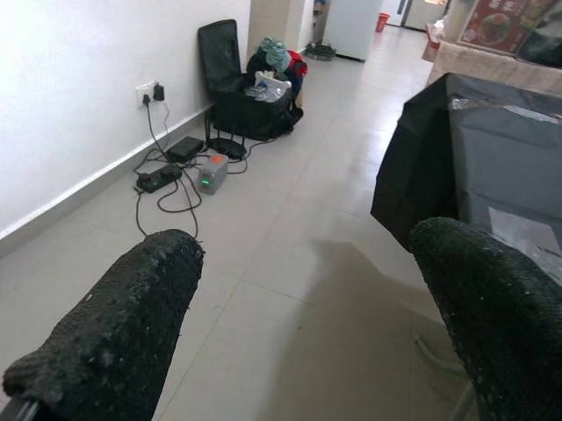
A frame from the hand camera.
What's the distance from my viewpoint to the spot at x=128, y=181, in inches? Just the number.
53.8
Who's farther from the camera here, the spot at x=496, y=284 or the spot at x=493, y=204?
spot at x=493, y=204
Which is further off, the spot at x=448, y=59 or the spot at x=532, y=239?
spot at x=448, y=59
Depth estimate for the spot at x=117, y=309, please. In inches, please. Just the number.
2.5
